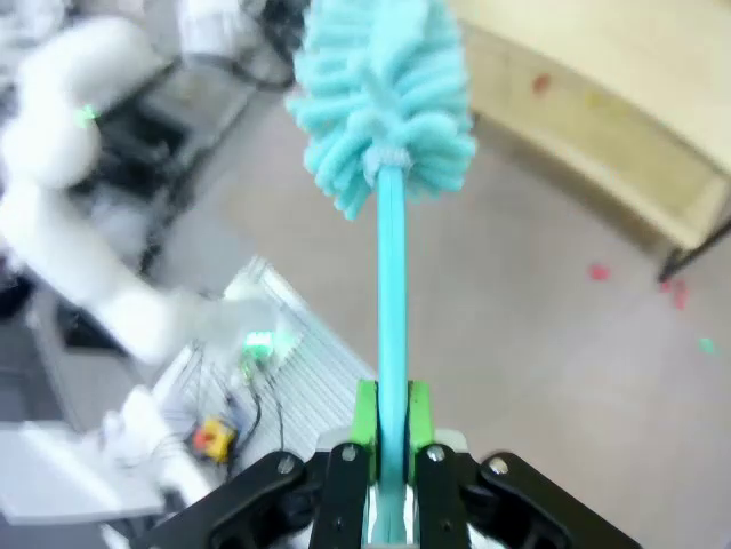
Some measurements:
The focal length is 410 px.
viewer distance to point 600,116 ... 41.6 centimeters
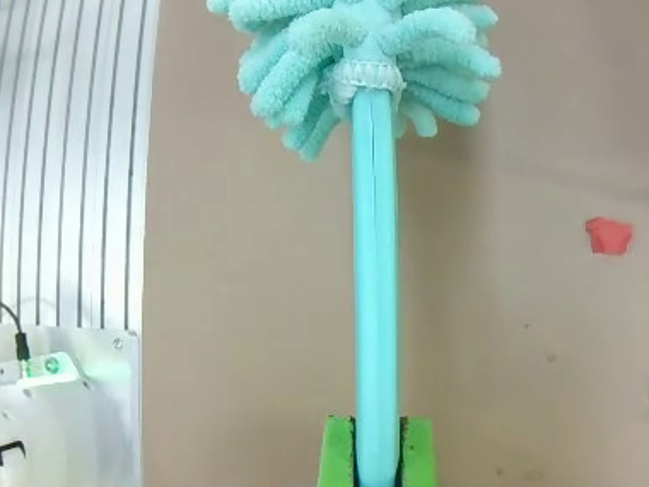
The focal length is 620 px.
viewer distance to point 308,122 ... 14.5 centimeters
